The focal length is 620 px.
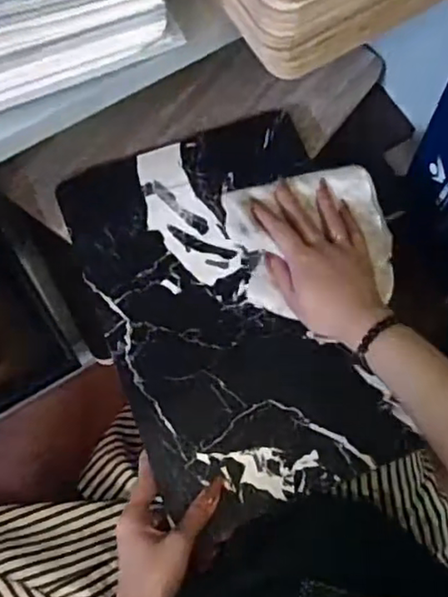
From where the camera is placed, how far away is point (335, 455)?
51.4 centimetres

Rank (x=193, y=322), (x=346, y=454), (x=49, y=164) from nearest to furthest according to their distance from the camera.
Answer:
(x=346, y=454) → (x=193, y=322) → (x=49, y=164)

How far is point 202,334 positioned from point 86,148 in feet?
0.822

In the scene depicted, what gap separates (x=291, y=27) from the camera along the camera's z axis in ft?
1.044

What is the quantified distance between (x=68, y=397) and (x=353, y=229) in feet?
1.262

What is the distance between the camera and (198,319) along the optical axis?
1.859 feet

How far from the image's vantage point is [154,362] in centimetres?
55.2

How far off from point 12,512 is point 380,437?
0.322m

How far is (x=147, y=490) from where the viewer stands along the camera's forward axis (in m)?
0.506

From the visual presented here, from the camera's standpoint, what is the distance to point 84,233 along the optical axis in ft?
1.999

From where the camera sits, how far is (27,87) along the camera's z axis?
32.3 centimetres

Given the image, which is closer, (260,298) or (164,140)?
(260,298)

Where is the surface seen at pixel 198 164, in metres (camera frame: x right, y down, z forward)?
(-0.024, -0.132, 0.633)

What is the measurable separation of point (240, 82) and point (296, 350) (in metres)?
0.308

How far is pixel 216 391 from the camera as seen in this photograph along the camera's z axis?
1.767 feet

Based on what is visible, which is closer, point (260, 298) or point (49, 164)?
point (260, 298)

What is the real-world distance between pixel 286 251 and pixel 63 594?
1.133 feet

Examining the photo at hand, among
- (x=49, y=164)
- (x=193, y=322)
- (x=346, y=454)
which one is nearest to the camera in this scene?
(x=346, y=454)

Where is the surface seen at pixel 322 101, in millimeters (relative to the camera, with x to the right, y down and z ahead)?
(109, -212, 688)

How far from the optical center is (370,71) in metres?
0.701

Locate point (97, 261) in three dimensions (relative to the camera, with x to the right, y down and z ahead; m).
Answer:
(-0.118, -0.033, 0.595)

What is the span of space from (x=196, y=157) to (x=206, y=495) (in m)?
0.331

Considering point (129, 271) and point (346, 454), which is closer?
point (346, 454)
